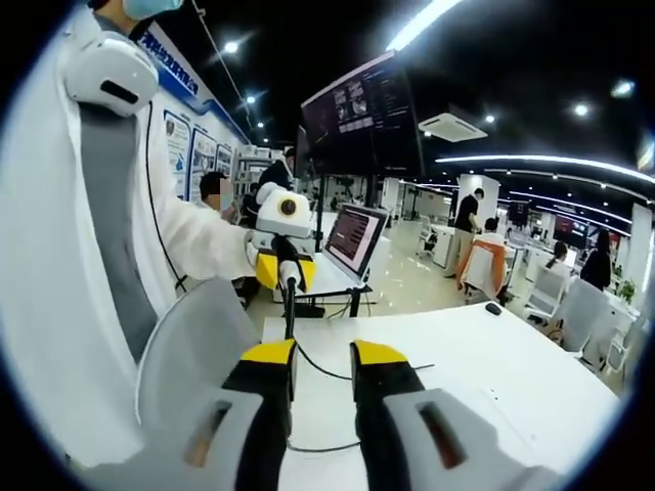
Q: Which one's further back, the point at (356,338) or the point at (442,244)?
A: The point at (442,244).
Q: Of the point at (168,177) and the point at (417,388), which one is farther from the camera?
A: The point at (168,177).
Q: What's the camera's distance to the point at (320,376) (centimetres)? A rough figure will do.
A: 47 cm.
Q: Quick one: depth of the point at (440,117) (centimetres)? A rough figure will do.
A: 232 cm.
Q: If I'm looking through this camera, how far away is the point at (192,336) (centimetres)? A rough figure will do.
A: 31 cm.
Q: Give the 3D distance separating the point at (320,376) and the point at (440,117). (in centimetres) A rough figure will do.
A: 325 cm.
